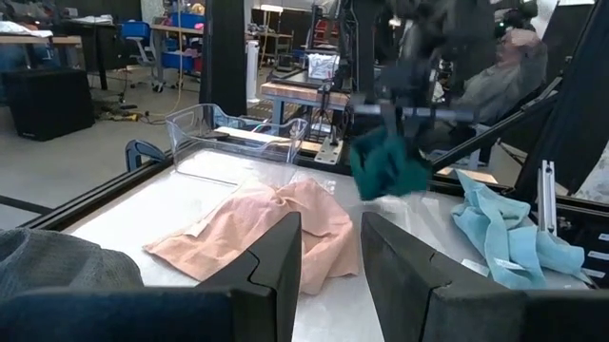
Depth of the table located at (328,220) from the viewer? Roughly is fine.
around 47 centimeters
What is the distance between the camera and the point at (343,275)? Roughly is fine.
around 40 centimeters
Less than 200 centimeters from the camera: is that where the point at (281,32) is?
nope
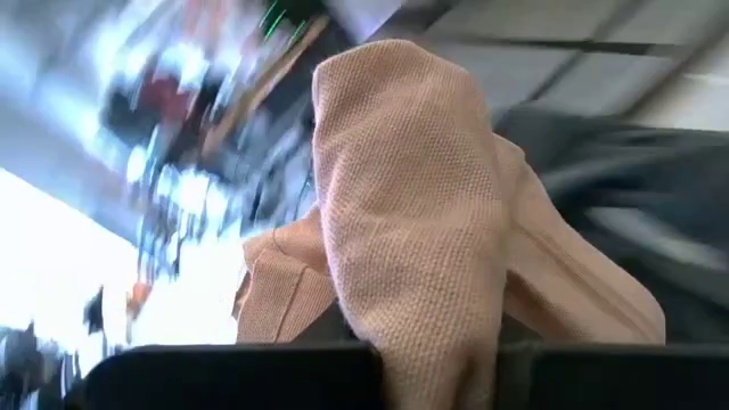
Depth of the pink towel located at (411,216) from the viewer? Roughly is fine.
around 7 centimeters
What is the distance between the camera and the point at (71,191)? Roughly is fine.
around 316 centimeters
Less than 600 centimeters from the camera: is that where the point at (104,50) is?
yep
